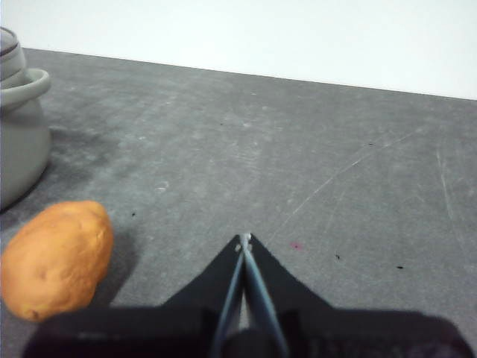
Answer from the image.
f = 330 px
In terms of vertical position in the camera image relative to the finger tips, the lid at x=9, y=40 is further up.
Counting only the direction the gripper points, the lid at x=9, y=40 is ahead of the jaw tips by 0.228 m.
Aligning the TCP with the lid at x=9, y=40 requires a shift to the left.
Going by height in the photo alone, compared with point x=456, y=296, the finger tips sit higher.
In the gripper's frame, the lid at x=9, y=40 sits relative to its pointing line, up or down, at 0.079 m up.
